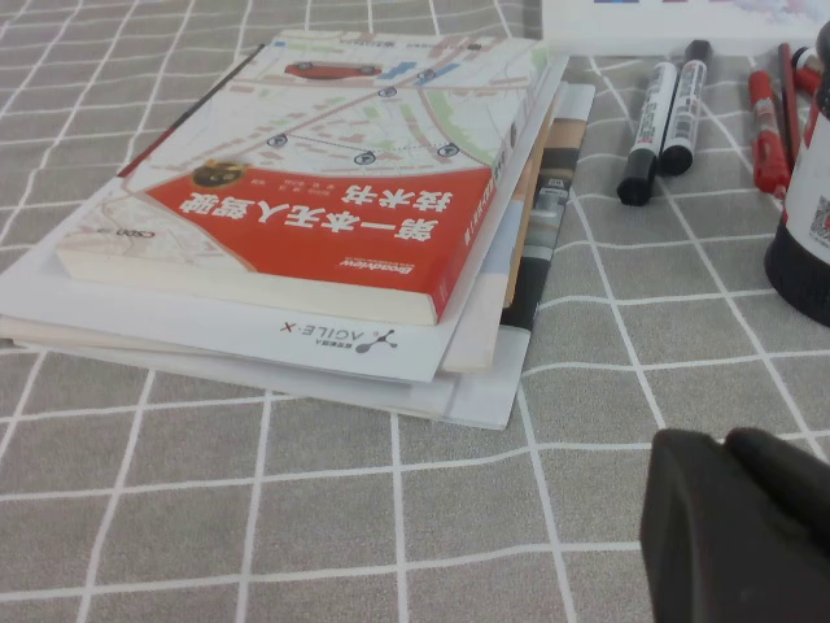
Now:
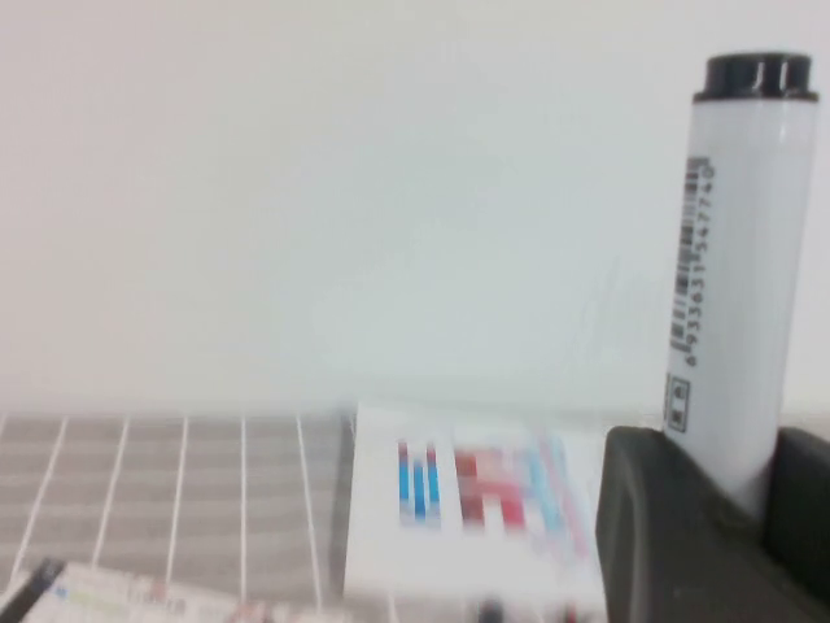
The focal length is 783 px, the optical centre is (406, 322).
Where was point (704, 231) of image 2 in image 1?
out of view
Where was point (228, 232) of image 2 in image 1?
out of view
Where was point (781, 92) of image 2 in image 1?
out of view
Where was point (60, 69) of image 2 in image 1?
out of view
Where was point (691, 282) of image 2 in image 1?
out of view
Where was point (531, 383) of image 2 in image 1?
out of view
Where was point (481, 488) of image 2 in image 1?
out of view
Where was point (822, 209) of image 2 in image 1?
out of view
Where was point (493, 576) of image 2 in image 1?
[698, 27]
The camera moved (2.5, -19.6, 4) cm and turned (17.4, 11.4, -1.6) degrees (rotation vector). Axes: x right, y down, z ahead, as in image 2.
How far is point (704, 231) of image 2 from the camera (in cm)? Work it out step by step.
Match in image 1: out of view, so can't triangulate
Depth ≈ 10.3 cm
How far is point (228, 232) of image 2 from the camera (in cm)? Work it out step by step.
Match in image 1: out of view, so can't triangulate
Depth ≈ 63.7 cm
